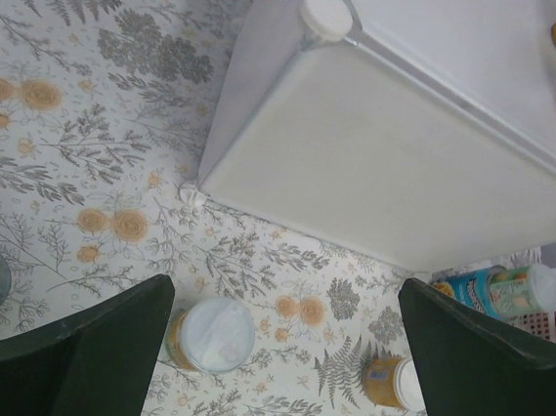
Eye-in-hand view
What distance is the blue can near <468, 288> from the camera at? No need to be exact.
58 cm
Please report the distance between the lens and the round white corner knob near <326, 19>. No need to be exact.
23 cm
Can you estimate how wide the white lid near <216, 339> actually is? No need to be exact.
8 cm
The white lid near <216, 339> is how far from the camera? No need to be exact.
37 cm
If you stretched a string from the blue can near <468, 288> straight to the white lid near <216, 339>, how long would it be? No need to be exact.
41 cm
